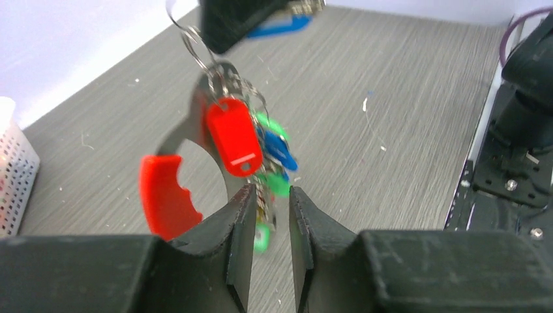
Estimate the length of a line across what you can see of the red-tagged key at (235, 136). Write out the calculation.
Actual size ≈ 2.2 cm
Edges: (215, 145), (254, 129)
Size in the image = √((254 − 215)² + (145 − 129)²) = 42 px
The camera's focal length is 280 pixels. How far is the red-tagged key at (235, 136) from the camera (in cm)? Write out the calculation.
Distance from the camera = focal length × actual size ÷ size in the image = 280 × 2.2 ÷ 42 = 14.7 cm
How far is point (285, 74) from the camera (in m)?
0.514
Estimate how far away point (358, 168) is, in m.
0.368
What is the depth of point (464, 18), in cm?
53.7
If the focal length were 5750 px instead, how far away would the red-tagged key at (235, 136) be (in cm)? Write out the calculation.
Distance from the camera = focal length × actual size ÷ size in the image = 5750 × 2.2 ÷ 42 = 301.2 cm
